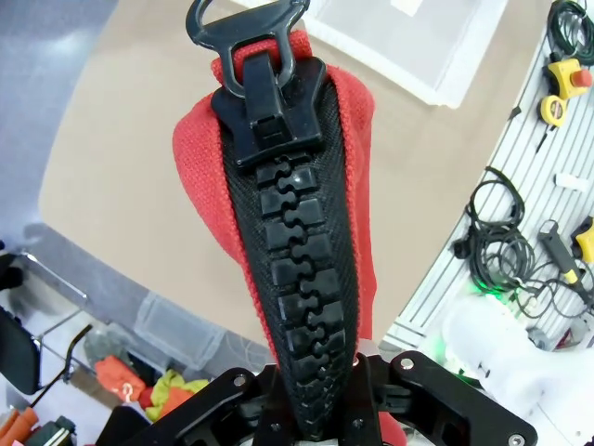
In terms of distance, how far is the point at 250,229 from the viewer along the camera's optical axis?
80 mm

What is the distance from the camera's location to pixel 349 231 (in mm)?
82

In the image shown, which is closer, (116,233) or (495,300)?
(116,233)

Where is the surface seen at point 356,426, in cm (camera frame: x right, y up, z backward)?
(1.5, -5.0, -7.4)

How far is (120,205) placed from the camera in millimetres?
441

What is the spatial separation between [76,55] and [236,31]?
1.673 metres

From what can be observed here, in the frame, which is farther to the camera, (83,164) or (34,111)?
(34,111)

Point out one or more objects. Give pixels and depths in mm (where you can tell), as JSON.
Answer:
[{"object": "black plastic pull ring", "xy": [246, 23]}, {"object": "black zipper", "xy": [297, 279], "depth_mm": 77}]

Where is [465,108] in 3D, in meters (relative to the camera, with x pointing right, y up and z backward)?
(0.236, 0.171, -0.419)

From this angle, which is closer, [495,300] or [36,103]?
[495,300]

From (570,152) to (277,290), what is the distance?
798 mm

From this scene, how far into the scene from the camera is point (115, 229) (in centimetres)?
45.0

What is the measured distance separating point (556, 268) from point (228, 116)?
80.0cm

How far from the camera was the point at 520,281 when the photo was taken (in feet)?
1.860

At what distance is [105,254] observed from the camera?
1.501 ft

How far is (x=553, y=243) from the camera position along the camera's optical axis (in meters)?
0.568

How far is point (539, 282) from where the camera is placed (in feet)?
2.007

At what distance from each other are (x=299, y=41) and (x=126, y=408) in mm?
1617
